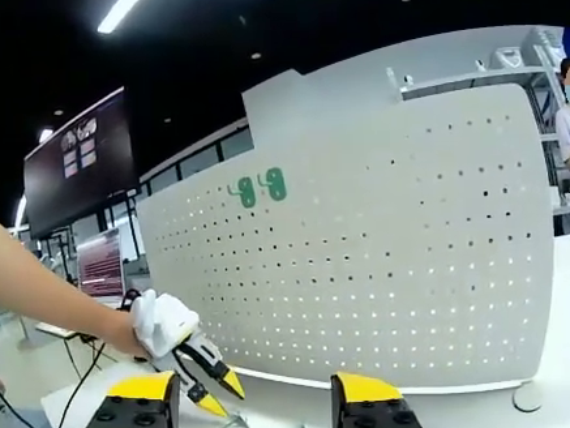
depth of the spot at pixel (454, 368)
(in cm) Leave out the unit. 26.9
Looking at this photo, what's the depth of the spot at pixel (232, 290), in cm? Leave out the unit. 43.5
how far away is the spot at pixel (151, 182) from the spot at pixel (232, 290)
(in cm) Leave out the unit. 506.9
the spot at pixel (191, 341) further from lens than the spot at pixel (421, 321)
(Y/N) Y
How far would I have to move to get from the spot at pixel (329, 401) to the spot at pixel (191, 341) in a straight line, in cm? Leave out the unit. 22.0
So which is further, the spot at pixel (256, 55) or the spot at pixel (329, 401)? spot at pixel (256, 55)
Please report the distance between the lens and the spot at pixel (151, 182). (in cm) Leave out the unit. 481.8
